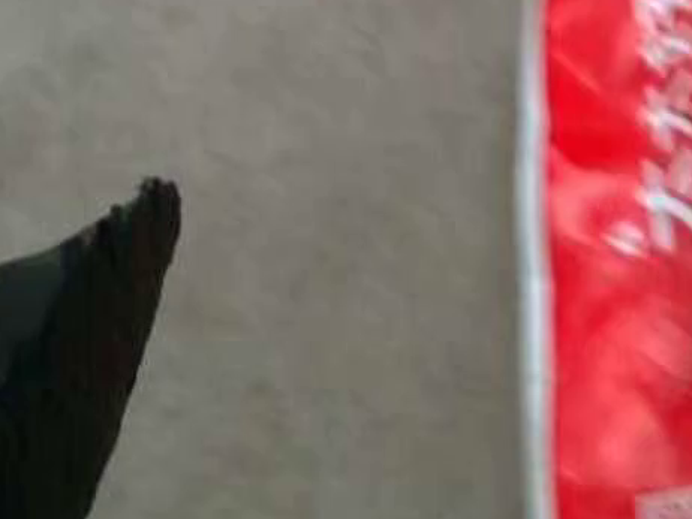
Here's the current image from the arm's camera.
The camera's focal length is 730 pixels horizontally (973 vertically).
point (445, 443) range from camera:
23.4 cm
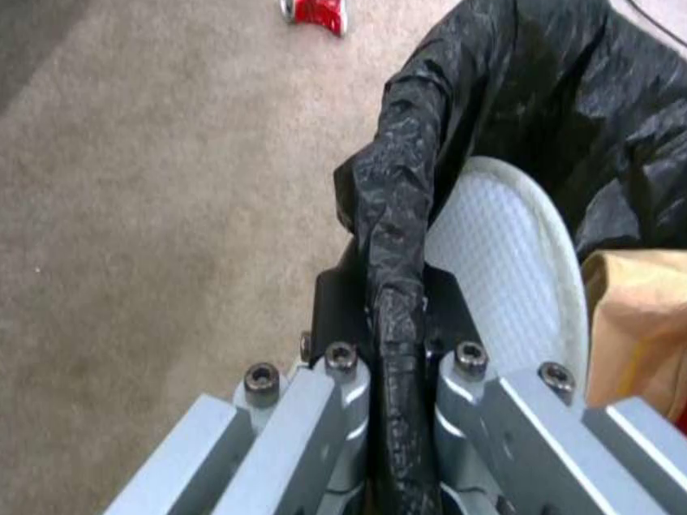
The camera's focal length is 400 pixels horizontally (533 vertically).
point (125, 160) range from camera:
54.8 cm
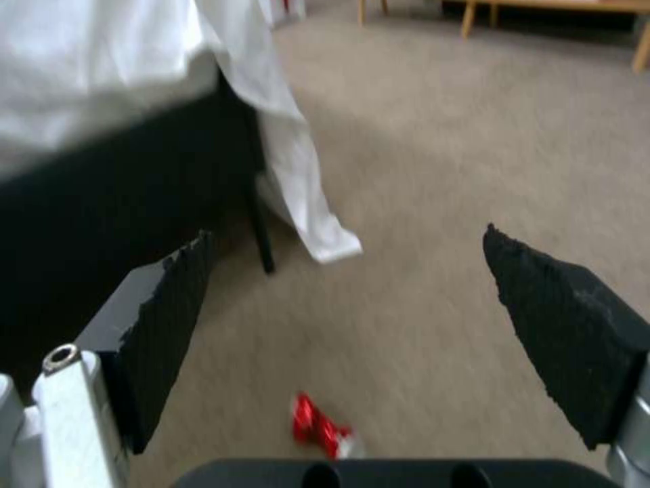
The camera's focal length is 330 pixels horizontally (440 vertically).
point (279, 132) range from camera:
62.1 cm
